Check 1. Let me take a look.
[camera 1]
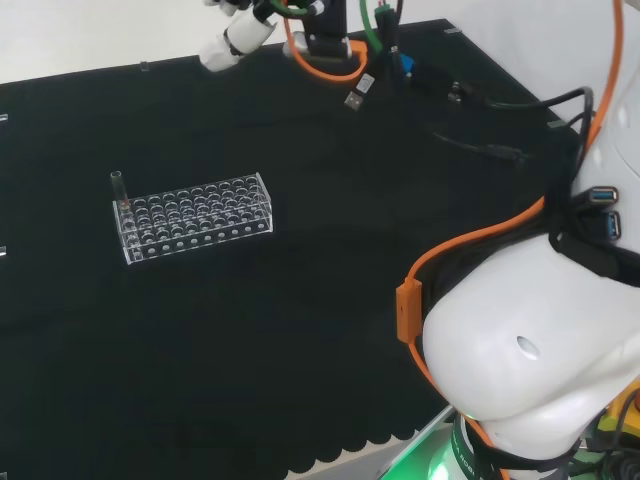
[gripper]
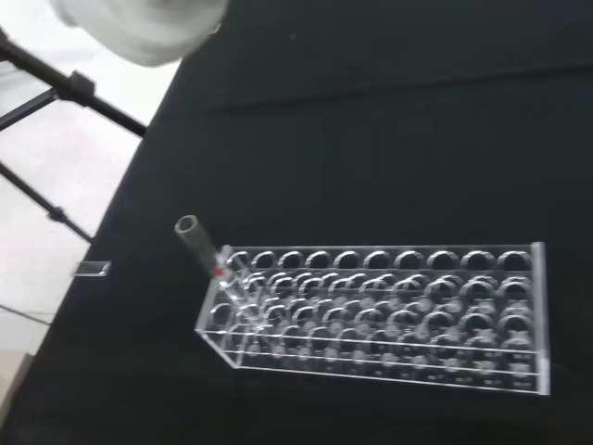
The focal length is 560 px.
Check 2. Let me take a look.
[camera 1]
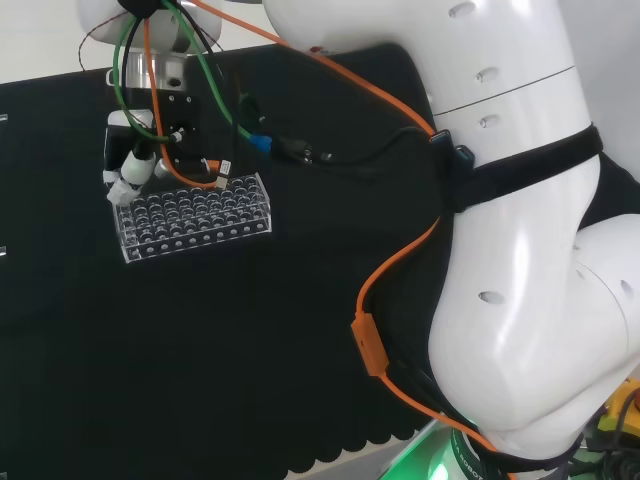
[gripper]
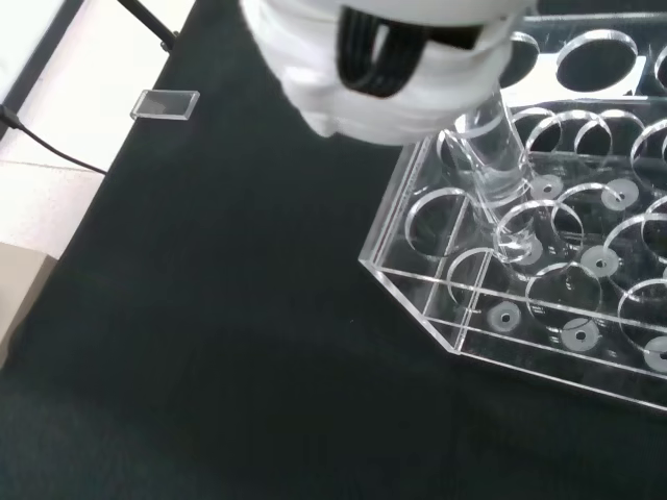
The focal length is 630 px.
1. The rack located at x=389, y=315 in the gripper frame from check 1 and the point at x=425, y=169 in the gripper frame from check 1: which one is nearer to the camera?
rack located at x=389, y=315 in the gripper frame from check 1
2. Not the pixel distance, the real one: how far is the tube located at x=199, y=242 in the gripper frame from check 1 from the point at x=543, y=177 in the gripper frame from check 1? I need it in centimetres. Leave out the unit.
31.5
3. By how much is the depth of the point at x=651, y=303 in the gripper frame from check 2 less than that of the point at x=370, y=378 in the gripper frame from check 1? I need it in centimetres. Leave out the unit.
25.2
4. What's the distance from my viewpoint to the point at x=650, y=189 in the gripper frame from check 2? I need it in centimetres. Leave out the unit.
21.2
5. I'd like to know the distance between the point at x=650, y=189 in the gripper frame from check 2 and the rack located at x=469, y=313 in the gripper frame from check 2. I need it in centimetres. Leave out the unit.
7.2
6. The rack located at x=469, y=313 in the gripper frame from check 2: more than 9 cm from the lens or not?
Yes.
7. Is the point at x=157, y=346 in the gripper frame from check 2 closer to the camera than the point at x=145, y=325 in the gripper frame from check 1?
Yes.
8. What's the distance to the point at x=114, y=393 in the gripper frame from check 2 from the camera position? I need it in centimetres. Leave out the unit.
28.4
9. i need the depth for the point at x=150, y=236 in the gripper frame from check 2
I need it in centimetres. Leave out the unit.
31.9
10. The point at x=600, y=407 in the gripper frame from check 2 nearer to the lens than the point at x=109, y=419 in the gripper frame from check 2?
Yes.
